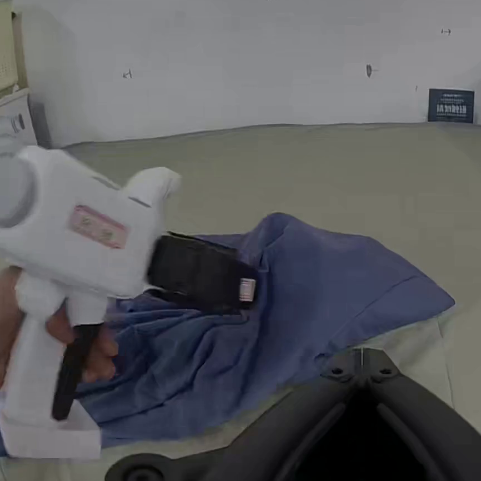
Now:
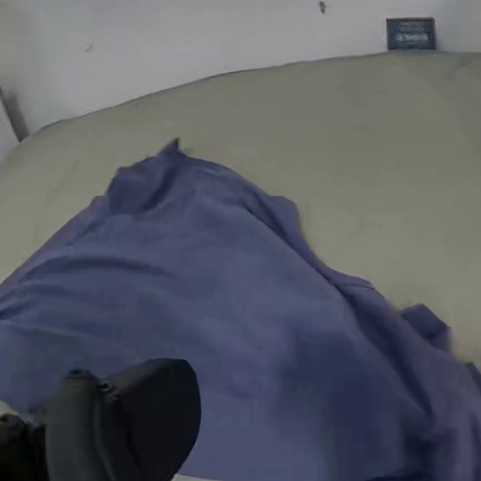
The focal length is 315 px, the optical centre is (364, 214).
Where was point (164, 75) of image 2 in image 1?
[201, 115]
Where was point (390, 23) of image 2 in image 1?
[433, 92]
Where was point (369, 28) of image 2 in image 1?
[412, 96]
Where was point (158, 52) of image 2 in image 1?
[198, 91]
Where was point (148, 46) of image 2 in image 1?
[189, 83]
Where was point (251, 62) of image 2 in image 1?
[292, 116]
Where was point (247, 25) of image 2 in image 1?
[293, 78]
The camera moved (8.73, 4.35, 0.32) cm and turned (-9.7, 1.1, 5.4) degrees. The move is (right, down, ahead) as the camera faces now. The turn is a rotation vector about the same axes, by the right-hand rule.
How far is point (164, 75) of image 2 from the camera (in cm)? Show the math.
In image 1: (201, 115)
Lens distortion: too large to triangulate
Depth by eye ≈ 99.5 cm
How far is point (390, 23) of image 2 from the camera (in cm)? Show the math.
In image 1: (433, 92)
Lens distortion: too large to triangulate
Depth by eye ≈ 99.9 cm
